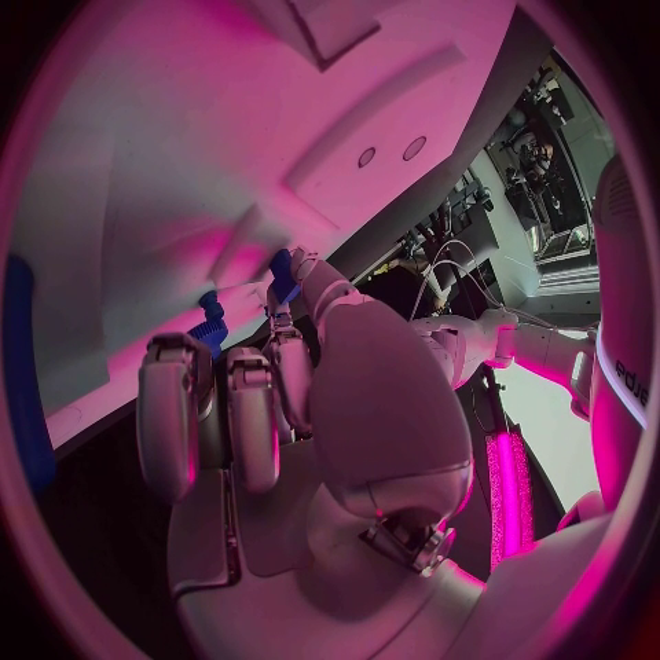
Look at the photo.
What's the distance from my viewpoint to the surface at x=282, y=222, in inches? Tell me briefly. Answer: Measured from the camera, the surface at x=282, y=222 is 4.0 in away.
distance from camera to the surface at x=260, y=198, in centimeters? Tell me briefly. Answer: The distance between the lens and the surface at x=260, y=198 is 7.9 cm.
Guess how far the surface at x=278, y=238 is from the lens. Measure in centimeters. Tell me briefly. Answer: The surface at x=278, y=238 has a depth from the camera of 11.2 cm.
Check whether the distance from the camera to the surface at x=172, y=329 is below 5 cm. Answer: No
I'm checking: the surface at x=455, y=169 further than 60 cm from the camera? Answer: No
